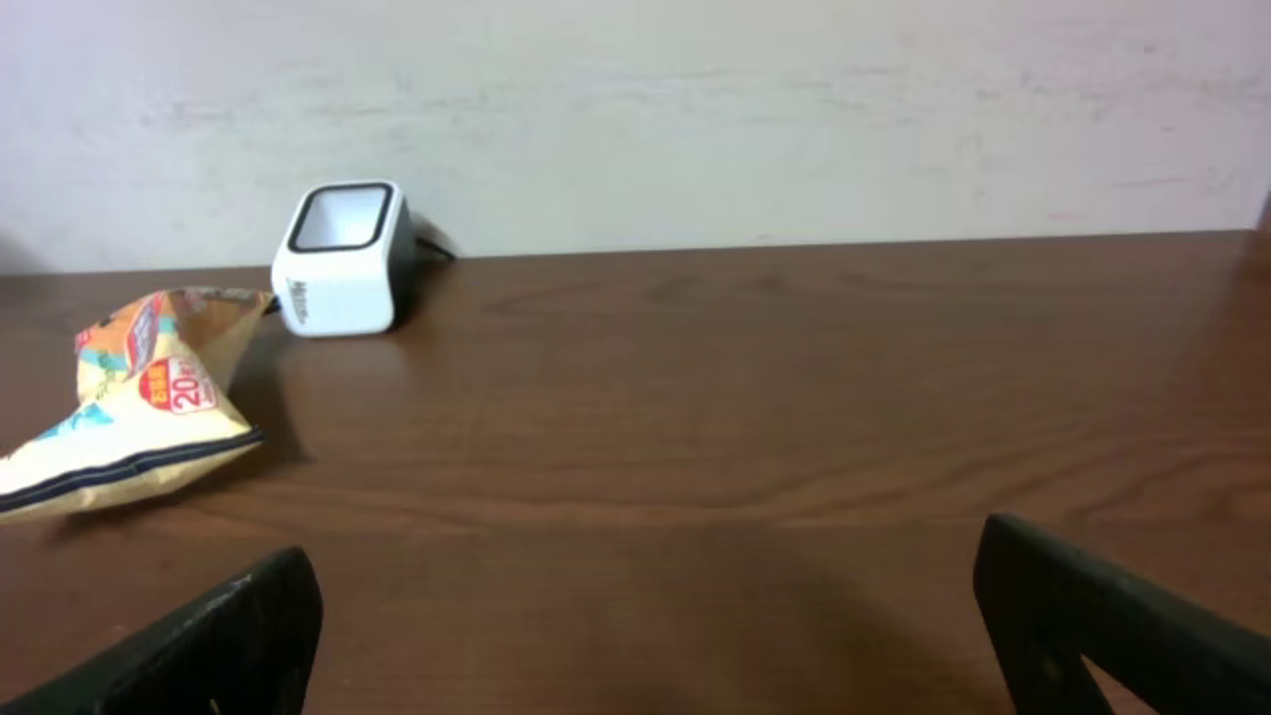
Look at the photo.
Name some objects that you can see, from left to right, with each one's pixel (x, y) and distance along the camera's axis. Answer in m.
yellow snack bag: [153, 416], 0.316 m
white plastic device: [344, 265], 0.470 m

